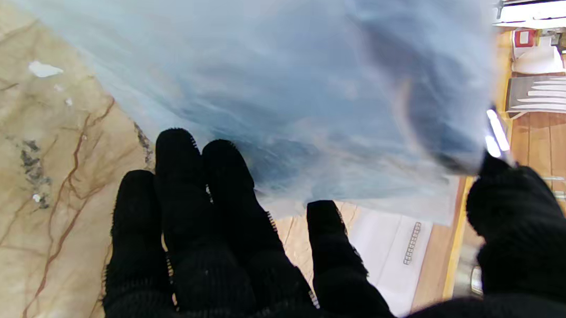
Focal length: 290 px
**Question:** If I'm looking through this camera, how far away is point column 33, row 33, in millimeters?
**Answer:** Around 123 mm.

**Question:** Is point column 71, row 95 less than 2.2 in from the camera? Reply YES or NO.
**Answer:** NO.

